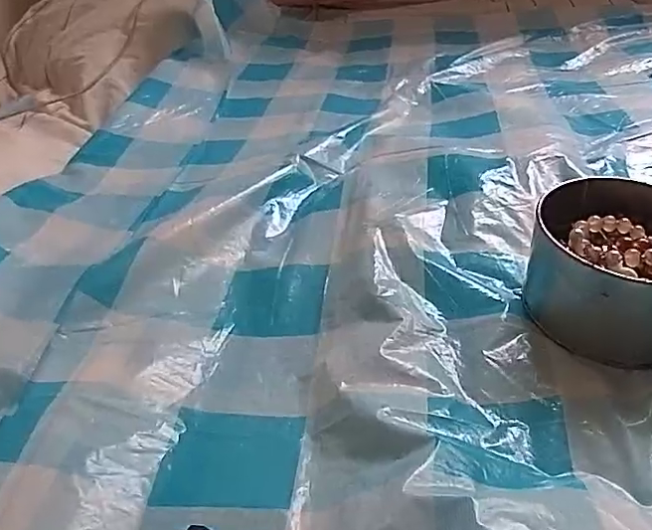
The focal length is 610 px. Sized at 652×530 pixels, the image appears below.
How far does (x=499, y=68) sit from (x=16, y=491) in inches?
23.94

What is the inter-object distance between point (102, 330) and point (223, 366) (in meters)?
0.067

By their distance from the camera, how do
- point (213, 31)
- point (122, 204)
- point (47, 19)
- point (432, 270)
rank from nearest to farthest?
point (432, 270)
point (122, 204)
point (213, 31)
point (47, 19)

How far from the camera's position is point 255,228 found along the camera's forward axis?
0.386 metres

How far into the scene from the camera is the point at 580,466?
206mm

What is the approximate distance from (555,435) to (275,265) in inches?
7.49

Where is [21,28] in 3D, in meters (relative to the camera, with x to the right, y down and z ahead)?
(-0.451, -0.346, 0.758)

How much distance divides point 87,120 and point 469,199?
0.428 meters

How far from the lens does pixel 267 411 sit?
0.261 metres

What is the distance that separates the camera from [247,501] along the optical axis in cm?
21.2

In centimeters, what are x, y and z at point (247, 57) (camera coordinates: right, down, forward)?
(-10.6, -26.1, 74.1)

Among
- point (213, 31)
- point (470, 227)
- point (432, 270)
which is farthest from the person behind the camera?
point (213, 31)

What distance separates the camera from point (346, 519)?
7.58 inches

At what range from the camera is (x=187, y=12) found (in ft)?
2.313

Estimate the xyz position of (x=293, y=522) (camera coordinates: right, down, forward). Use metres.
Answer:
(-0.014, 0.088, 0.200)

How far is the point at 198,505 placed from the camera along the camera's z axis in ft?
0.692

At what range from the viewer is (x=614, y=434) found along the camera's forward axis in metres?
0.215

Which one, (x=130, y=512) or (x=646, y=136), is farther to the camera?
(x=646, y=136)

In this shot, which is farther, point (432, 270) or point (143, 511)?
point (432, 270)

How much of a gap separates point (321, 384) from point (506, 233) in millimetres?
145

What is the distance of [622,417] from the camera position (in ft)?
0.726

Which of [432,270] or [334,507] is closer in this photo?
[334,507]

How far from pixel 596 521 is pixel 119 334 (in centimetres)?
23.1
